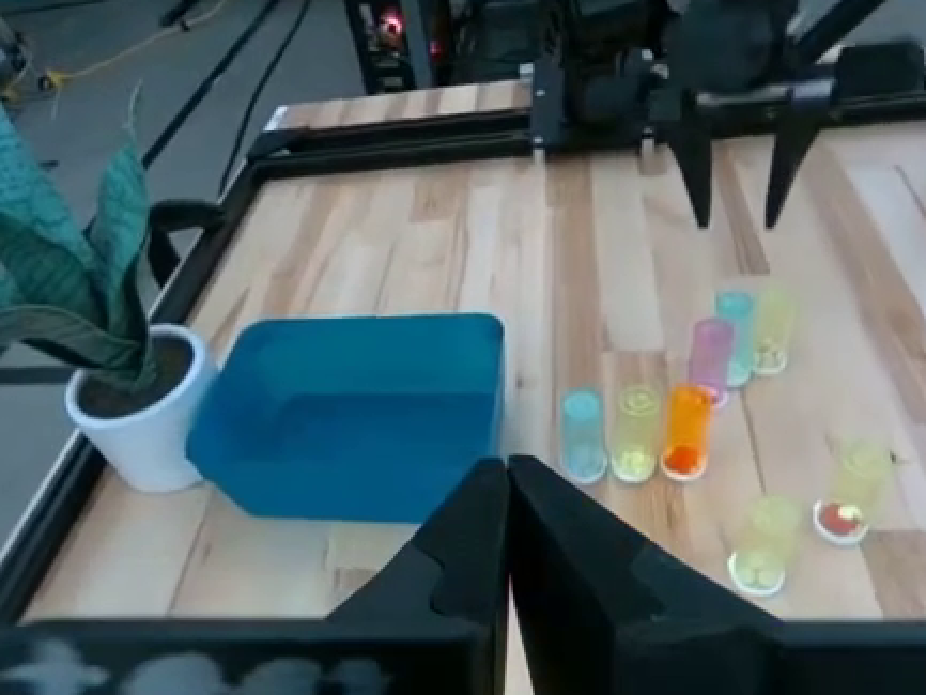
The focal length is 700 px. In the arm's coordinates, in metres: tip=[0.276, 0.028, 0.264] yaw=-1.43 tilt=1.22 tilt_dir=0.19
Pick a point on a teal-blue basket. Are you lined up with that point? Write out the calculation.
Teal-blue basket: at (347, 424)
Spot straight below the gripper: below the picture
Gap right in the picture ≈ -0.120 m
Gap up in the picture ≈ 0.275 m
Picture right, in the arm's axes = (cos(yaw), sin(yaw)) = (cos(-1.43), sin(-1.43)) = (0.140, -0.990)
Picture up, in the arm's axes = (-sin(yaw), cos(yaw)) = (0.990, 0.140)
Move = gap right * picture right + gap up * picture up = -0.120 * (0.140, -0.990) + 0.275 * (0.990, 0.140) = (0.255, 0.157) m
Target = tip + move = (0.276, 0.028) + (0.255, 0.157) = (0.531, 0.185) m
Distance to move = sqrt(0.255^2 + 0.157^2) = 0.299 m
Lined up (within 0.02 m)? 0.299 >= 0.02, so no
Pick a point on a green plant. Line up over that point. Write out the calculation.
Green plant: at (33, 309)
Spot straight below the gripper: below the picture
Gap right in the picture ≈ -0.230 m
Gap up in the picture ≈ 0.207 m
Picture right, in the arm's axes = (cos(yaw), sin(yaw)) = (cos(-1.43), sin(-1.43)) = (0.140, -0.990)
Picture up, in the arm's axes = (-sin(yaw), cos(yaw)) = (0.990, 0.140)
Move = gap right * picture right + gap up * picture up = -0.230 * (0.140, -0.990) + 0.207 * (0.990, 0.140) = (0.173, 0.257) m
Target = tip + move = (0.276, 0.028) + (0.173, 0.257) = (0.449, 0.285) m
Distance to move = sqrt(0.173^2 + 0.257^2) = 0.310 m
Lined up already (within 0.02 m)? 0.310 >= 0.02, so no
